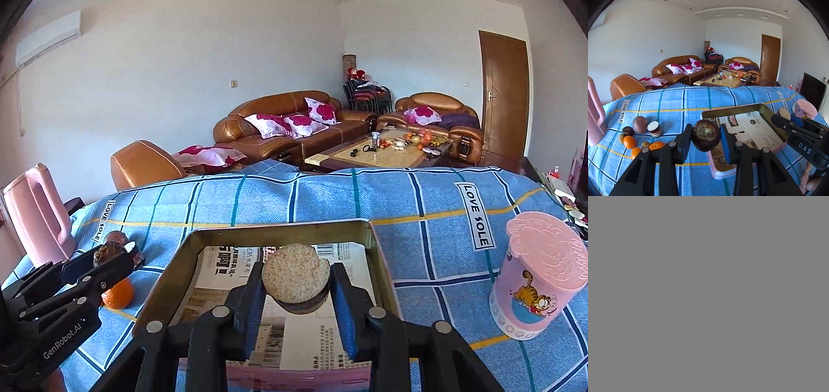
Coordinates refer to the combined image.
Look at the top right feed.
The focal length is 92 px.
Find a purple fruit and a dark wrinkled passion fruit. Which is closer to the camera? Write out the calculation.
Purple fruit: pixel (640, 124), depth ≈ 18.8 cm
Dark wrinkled passion fruit: pixel (706, 135), depth ≈ 10.1 cm
Depths: 10.1 < 18.8
Answer: dark wrinkled passion fruit
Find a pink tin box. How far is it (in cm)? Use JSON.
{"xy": [766, 115], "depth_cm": 24.1}
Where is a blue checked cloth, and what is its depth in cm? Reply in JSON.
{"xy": [693, 98], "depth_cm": 28.3}
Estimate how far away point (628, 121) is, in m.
0.220
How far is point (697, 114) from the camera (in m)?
0.262
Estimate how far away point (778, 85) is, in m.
2.949
